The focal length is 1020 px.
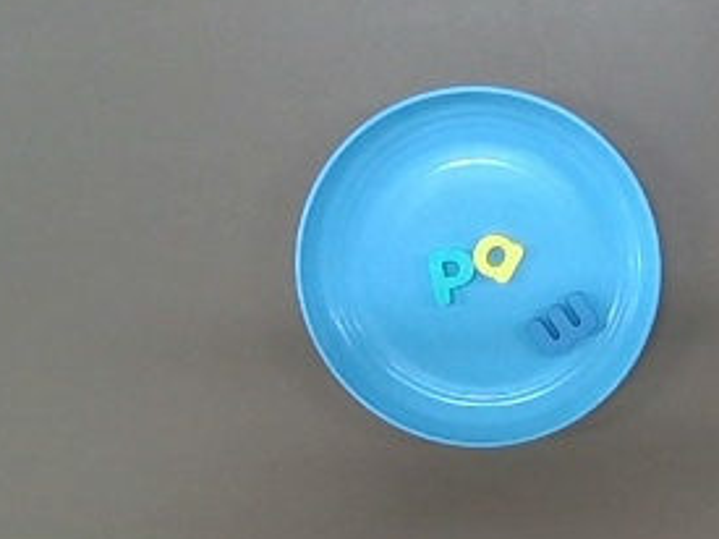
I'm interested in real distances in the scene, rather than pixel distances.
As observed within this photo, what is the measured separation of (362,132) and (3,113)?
0.683ft

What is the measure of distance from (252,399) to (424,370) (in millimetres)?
105

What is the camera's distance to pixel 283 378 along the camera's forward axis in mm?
602

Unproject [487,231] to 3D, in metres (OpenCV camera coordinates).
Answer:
(0.072, -0.021, 0.560)

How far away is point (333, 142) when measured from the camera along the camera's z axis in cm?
57.4

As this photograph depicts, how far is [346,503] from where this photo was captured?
1.994 ft

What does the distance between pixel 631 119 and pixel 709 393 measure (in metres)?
0.16

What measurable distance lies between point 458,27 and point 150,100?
6.93 inches

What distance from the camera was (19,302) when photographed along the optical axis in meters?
0.62

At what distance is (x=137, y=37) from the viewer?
585mm

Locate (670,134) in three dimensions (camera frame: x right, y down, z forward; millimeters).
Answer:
(170, -74, 538)

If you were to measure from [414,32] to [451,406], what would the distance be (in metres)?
0.21

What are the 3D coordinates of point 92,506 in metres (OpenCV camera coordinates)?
(-0.158, 0.144, 0.638)

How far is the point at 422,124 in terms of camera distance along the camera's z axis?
21.69 inches

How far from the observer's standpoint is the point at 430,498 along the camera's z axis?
59.8 centimetres

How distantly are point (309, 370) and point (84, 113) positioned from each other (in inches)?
7.46

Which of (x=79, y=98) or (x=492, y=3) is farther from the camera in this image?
(x=79, y=98)

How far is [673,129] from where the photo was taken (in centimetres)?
53.7

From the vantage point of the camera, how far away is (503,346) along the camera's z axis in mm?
566
